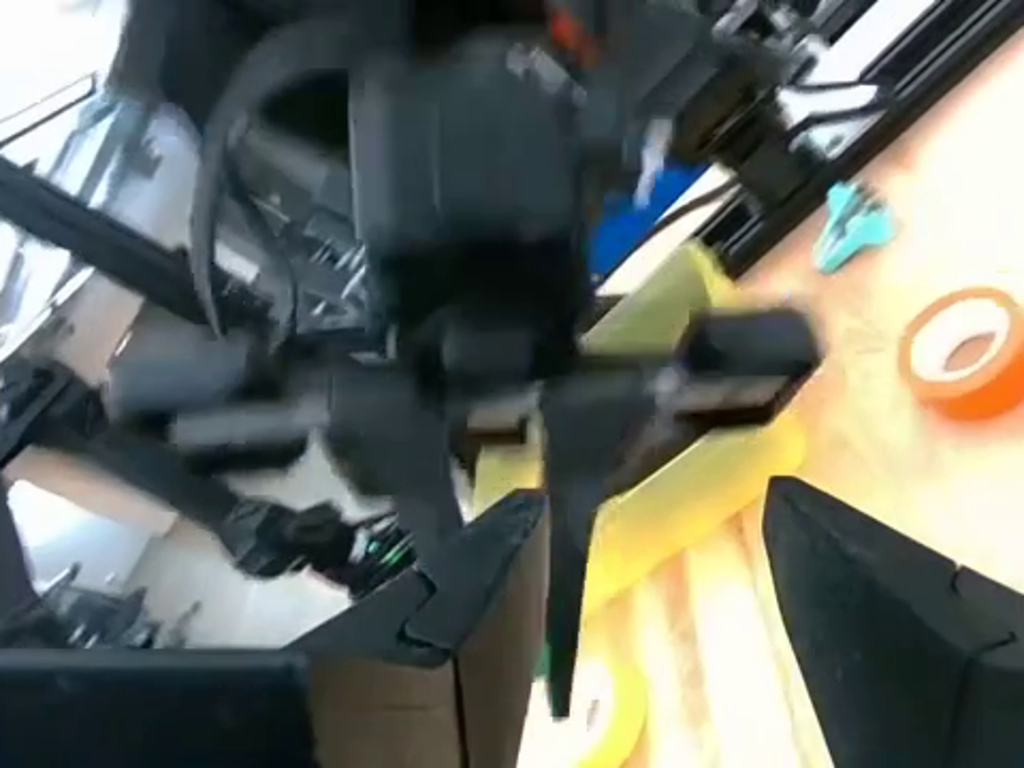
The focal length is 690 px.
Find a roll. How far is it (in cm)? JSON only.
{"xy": [973, 342], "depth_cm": 31.6}
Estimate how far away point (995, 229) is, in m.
0.366
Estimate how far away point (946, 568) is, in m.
0.072
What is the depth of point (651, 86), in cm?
43.2
